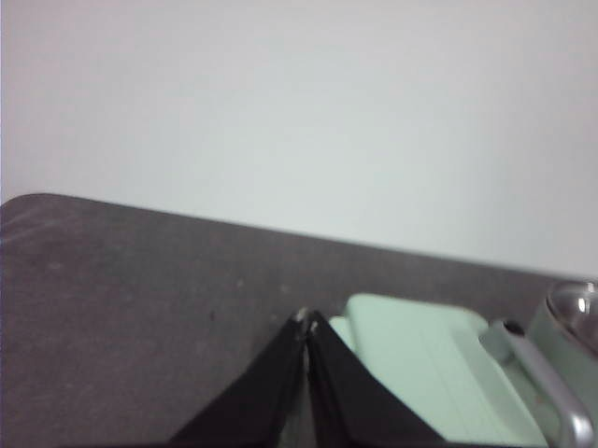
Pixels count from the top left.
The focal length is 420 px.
**Question:** Along the gripper's pointing direction, how far is the fingertip plane from the lid at (572, 301)? Use cm.
**Answer:** 30.0

**Question:** Is the lid at (572, 301) on the left or right of the gripper as seen in the photo?
**Answer:** right

